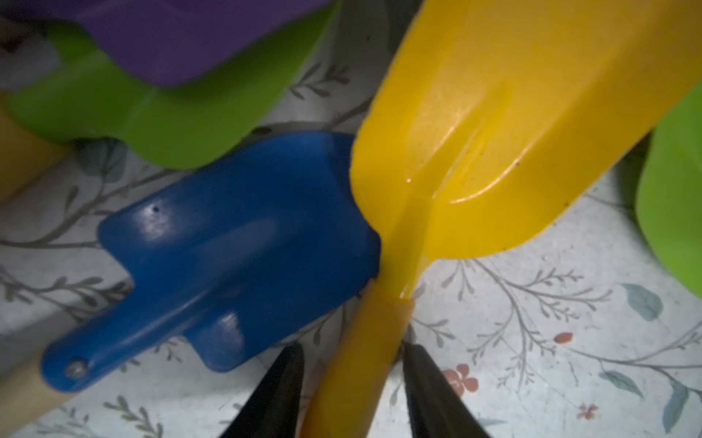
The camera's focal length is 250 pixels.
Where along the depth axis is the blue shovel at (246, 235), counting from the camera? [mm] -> 77
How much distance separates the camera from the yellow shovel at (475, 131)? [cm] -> 6.6
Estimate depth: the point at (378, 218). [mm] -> 72
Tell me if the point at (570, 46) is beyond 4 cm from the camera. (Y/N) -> Y
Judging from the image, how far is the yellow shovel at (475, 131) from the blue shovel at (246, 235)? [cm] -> 7.2
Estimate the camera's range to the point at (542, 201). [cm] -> 6.8
